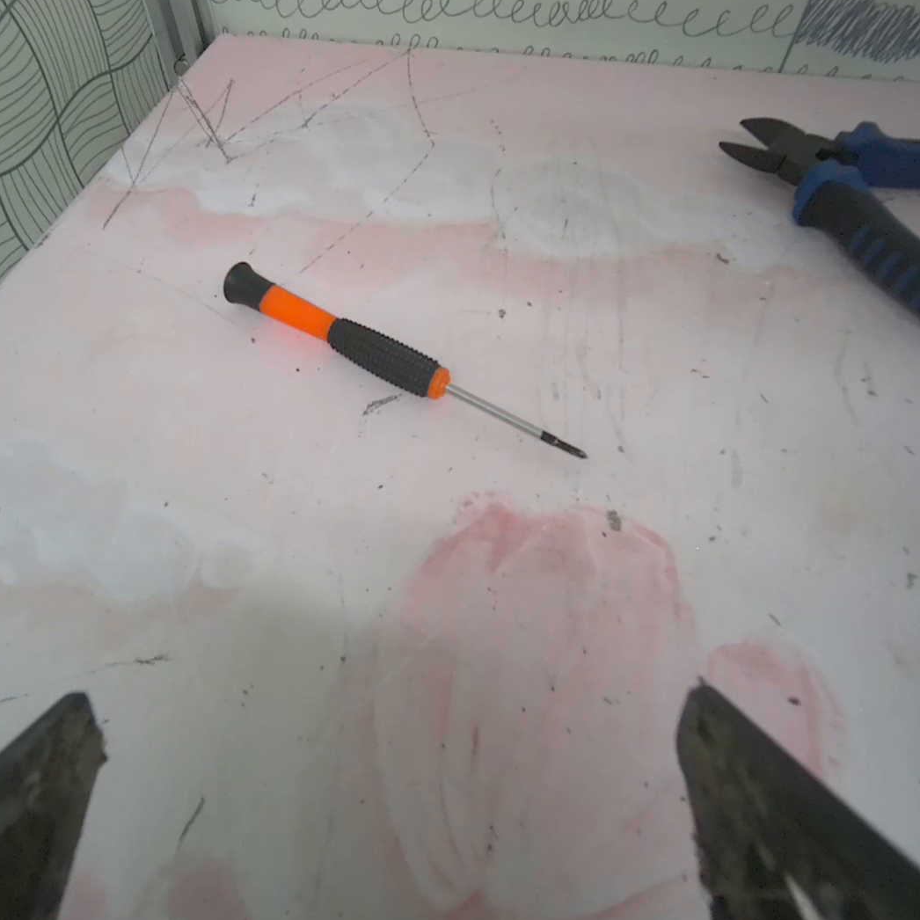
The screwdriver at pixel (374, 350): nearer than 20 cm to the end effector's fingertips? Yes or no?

yes

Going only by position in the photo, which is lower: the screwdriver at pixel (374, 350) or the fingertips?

the fingertips

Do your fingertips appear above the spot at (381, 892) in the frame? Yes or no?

yes

